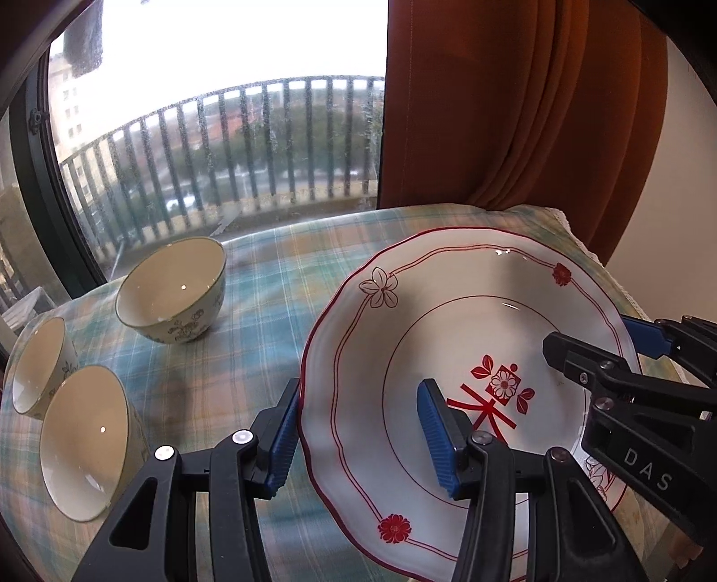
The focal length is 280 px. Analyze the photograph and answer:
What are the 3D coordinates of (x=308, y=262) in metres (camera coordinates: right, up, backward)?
(-0.064, 0.062, -0.328)

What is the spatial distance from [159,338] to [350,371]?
0.594 feet

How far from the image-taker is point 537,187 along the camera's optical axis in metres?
0.42

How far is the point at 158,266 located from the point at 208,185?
284 mm

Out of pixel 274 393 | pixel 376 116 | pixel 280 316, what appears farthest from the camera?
pixel 376 116

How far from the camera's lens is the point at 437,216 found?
0.40 metres

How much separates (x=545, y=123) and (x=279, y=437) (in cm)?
49.3

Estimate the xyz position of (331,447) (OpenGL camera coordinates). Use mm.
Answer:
(-11, -50, -94)

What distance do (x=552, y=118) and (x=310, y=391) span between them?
0.49 metres

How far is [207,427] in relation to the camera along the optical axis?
185 millimetres

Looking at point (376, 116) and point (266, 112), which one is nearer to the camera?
point (266, 112)

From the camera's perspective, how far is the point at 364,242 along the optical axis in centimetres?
35.5

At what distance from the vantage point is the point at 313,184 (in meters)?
0.51

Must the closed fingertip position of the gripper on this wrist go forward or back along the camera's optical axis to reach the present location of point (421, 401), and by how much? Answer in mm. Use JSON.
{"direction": "back", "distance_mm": 22}

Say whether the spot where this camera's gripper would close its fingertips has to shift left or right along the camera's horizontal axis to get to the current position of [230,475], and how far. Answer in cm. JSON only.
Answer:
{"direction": "left", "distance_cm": 3.4}

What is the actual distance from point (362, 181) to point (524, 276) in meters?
0.48

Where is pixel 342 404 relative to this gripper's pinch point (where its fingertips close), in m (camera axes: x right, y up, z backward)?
(-0.007, -0.002, 0.024)

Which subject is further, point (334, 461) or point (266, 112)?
point (266, 112)

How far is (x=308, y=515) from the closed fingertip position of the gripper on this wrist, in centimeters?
11.1

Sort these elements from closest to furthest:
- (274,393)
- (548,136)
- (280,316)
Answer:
(274,393), (280,316), (548,136)

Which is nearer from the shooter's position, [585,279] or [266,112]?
[585,279]

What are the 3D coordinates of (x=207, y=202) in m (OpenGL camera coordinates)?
(-0.304, 0.220, -0.453)

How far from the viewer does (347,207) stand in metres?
0.57

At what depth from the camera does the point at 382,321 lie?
128mm

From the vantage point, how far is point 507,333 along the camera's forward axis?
132mm

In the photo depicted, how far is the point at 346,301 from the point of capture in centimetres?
12.3

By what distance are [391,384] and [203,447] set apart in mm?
165
